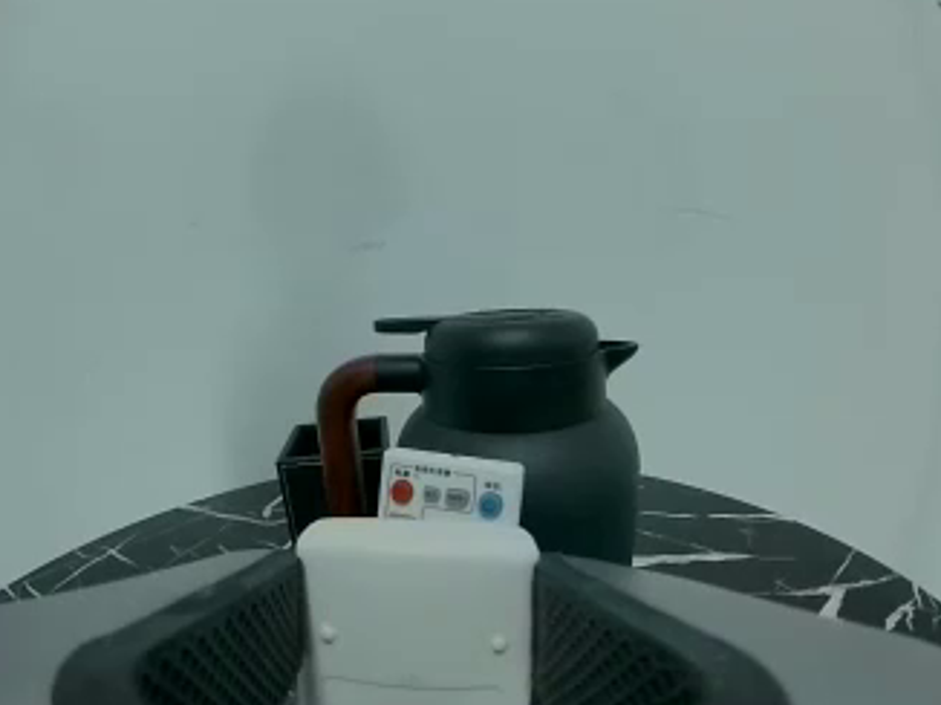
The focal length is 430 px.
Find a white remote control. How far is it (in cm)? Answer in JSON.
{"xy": [419, 486], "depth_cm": 14.9}
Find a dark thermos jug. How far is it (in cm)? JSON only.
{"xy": [512, 382], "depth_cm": 19.1}
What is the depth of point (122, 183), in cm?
62.5
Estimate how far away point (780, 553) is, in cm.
29.1
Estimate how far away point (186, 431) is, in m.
0.669
